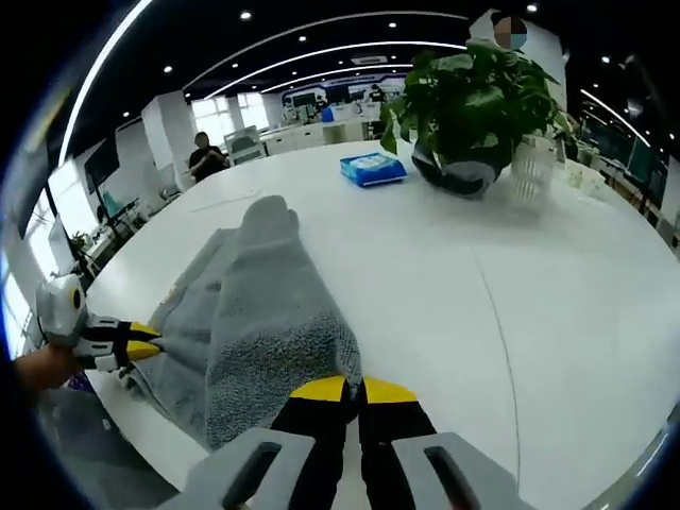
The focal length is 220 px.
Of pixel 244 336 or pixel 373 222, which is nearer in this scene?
pixel 244 336

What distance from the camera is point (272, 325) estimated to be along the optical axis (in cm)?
14.2

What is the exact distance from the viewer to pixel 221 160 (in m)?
2.210

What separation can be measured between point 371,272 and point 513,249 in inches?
7.69

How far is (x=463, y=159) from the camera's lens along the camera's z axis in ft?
0.971

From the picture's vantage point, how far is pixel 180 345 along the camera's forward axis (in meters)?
0.172

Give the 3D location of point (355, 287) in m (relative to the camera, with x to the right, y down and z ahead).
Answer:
(0.006, 0.016, 0.234)

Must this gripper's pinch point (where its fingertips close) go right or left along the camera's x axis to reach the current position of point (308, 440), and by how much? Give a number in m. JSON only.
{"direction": "left", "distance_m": 0.024}

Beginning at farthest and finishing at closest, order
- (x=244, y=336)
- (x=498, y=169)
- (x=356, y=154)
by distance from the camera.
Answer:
1. (x=356, y=154)
2. (x=498, y=169)
3. (x=244, y=336)

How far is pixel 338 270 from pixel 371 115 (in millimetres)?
3233

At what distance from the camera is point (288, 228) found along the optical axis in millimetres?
251

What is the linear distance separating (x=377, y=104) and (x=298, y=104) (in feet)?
9.336

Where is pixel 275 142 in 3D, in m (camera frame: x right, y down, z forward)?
(-0.940, -1.635, 2.390)

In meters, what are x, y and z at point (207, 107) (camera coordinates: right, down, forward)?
(-3.279, -3.787, 3.325)

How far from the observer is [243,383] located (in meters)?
0.119

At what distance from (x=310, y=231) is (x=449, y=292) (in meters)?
0.220

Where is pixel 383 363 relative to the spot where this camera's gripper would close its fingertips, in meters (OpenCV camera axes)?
(0.015, 0.018, 0.039)

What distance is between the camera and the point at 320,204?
40.5 cm

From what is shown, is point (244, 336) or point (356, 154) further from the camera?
point (356, 154)

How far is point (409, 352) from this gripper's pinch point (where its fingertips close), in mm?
57

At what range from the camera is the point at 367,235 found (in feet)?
0.995

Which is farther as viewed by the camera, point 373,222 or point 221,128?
point 221,128

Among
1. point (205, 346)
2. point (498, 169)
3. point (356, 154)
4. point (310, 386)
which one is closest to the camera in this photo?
point (310, 386)

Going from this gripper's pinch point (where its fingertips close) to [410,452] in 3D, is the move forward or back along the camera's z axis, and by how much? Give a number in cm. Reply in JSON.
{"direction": "back", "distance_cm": 7.9}

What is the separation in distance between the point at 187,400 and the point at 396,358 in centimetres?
18.7

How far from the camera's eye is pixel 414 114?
303mm

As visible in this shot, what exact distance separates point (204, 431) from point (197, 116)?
18.495 ft
